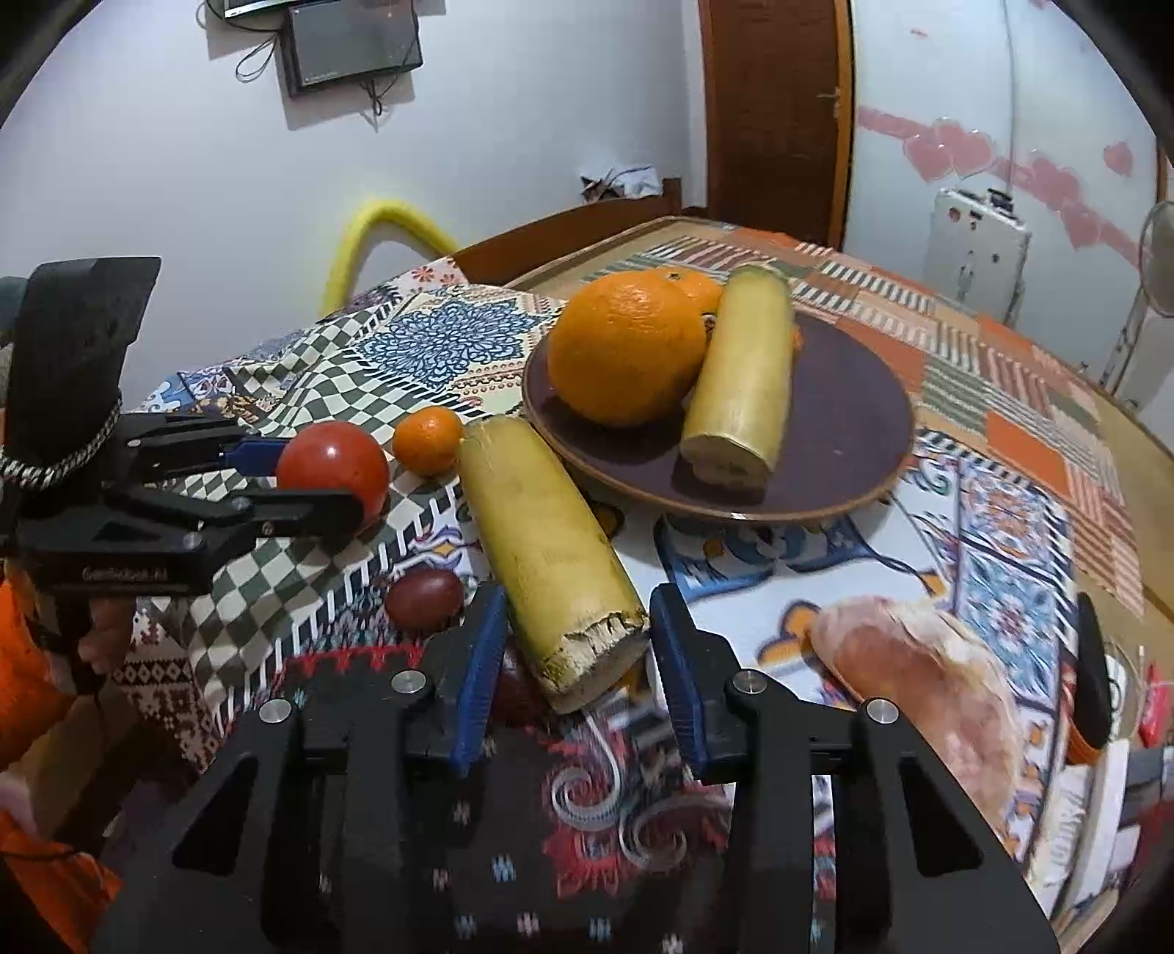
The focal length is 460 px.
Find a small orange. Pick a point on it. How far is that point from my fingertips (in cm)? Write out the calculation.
Where the fingertips would meet: at (576, 612), depth ≈ 12.9 cm
Small orange: at (425, 442), depth ≈ 18.6 cm
Ahead = object depth - fingertip depth = 18.6 - 12.9 = 5.7 cm
Right of the fingertips ≈ -6.4 cm
Down from the fingertips ≈ -5.6 cm
Straight-line distance = sqrt(ahead^2 + right^2 + down^2) = sqrt(5.7^2 + (-6.4)^2 + (-5.6)^2) = 10.2 cm
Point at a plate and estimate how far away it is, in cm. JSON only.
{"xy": [850, 425], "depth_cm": 18.5}
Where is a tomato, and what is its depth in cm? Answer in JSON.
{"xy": [332, 455], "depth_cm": 15.7}
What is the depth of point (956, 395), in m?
0.515
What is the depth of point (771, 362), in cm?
15.6
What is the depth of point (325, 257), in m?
1.040
